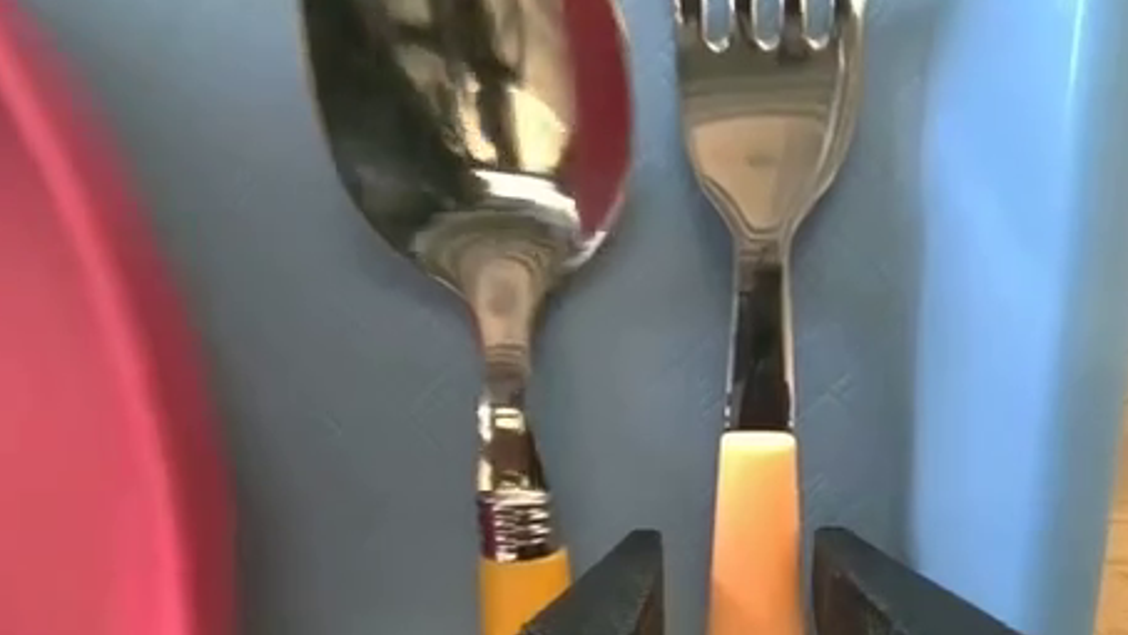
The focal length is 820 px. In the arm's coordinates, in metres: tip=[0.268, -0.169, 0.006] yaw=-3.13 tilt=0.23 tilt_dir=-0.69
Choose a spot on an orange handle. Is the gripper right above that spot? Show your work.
Orange handle: pixel (748, 571)
Spot straight below the gripper: (745, 560)
Offset right in the image ≈ 0.001 m
Offset up in the image ≈ -0.001 m
Image right, in the arm's axes = (cos(yaw), sin(yaw)) = (cos(-3.13), sin(-3.13)) = (-1.000, -0.012)
Image up, in the arm's axes = (-sin(yaw), cos(yaw)) = (0.012, -1.000)
Move = offset right × image right + offset up × image up = 0.001 × (-1.000, -0.012) + (-0.001) × (0.012, -1.000) = (-0.001, 0.001) m
New position = tip + move = (0.268, -0.169) + (-0.001, 0.001) = (0.267, -0.168) m
Distance to move = √((-0.001)² + 0.001²) = 0.001 m
Lined up (within 0.02 m)? 0.001 < 0.02, so yes
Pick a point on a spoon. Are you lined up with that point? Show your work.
Spoon: pixel (469, 123)
Spot straight below the gripper: (745, 560)
Offset right in the image ≈ -0.035 m
Offset up in the image ≈ 0.056 m
Image right, in the arm's axes = (cos(yaw), sin(yaw)) = (cos(-3.13), sin(-3.13)) = (-1.000, -0.012)
Image up, in the arm's axes = (-sin(yaw), cos(yaw)) = (0.012, -1.000)
Move = offset right × image right + offset up × image up = -0.035 × (-1.000, -0.012) + 0.056 × (0.012, -1.000) = (0.036, -0.056) m
New position = tip + move = (0.268, -0.169) + (0.036, -0.056) = (0.304, -0.225) m
Distance to move = √(0.036² + (-0.056)²) = 0.067 m
Lined up (within 0.02 m)? 0.067 ≥ 0.02, so no
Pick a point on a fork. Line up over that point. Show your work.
Fork: pixel (748, 197)
Spot straight below the gripper: (745, 560)
Offset right in the image ≈ -0.001 m
Offset up in the image ≈ 0.047 m
Image right, in the arm's axes = (cos(yaw), sin(yaw)) = (cos(-3.13), sin(-3.13)) = (-1.000, -0.012)
Image up, in the arm's axes = (-sin(yaw), cos(yaw)) = (0.012, -1.000)
Move = offset right × image right + offset up × image up = -0.001 × (-1.000, -0.012) + 0.047 × (0.012, -1.000) = (0.002, -0.047) m
New position = tip + move = (0.268, -0.169) + (0.002, -0.047) = (0.270, -0.216) m
Distance to move = √(0.002² + (-0.047)²) = 0.047 m
Lined up before moving (within 0.02 m)? 0.047 ≥ 0.02, so no
